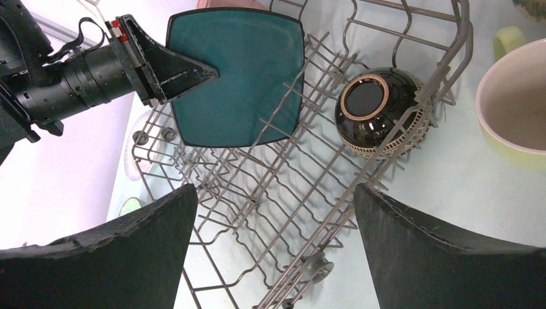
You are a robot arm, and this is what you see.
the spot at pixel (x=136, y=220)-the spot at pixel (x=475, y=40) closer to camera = the spot at pixel (x=136, y=220)
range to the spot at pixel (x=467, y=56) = 10.3in
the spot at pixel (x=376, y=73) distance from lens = 11.7in
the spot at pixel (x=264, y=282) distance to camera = 15.4in
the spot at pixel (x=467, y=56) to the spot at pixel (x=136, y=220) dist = 12.1in
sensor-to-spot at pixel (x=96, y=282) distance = 2.6in
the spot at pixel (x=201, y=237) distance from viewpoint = 20.3in
